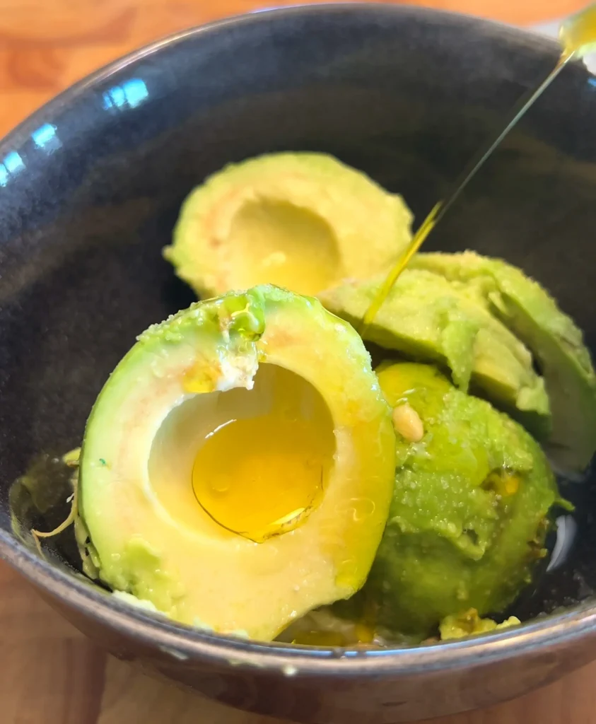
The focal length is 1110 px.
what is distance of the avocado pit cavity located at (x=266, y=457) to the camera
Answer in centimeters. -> approx. 26.2 cm
